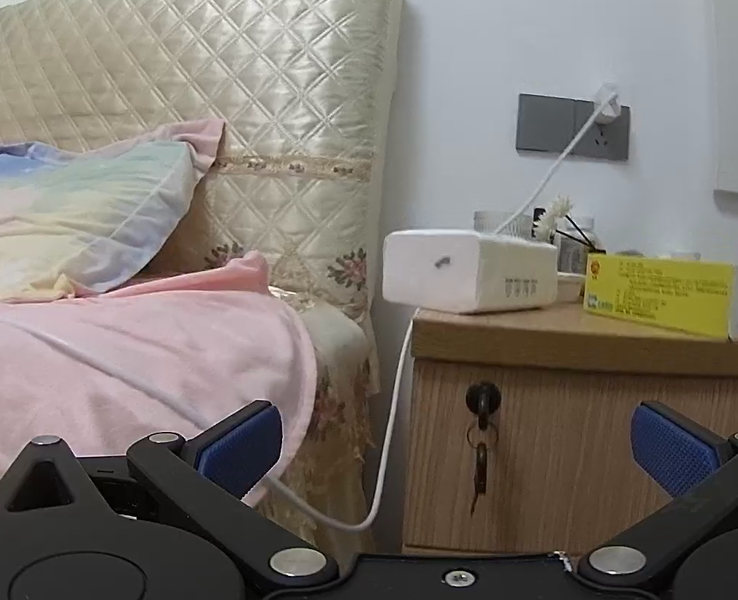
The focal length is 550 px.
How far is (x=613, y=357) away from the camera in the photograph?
324mm

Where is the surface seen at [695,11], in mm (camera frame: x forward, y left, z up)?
(673, -510, 469)

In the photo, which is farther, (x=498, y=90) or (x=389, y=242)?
(x=498, y=90)

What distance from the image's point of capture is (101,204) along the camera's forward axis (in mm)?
515

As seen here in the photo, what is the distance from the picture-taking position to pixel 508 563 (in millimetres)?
61

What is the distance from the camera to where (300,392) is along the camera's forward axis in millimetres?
389

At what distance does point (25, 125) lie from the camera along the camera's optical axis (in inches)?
29.36

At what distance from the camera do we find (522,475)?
349 mm

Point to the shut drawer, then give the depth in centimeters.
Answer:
[570, 445], 34.2 centimeters

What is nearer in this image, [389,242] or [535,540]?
[535,540]

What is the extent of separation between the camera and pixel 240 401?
30.9 centimetres

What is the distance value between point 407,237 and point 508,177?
0.410 m

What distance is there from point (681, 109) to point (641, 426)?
0.775m

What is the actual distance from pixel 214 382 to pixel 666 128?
2.417 feet

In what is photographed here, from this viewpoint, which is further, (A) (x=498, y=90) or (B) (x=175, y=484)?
(A) (x=498, y=90)

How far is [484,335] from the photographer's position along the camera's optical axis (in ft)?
1.107

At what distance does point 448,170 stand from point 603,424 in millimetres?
521

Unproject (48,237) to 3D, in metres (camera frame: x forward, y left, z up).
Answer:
(0.442, 0.301, 0.052)
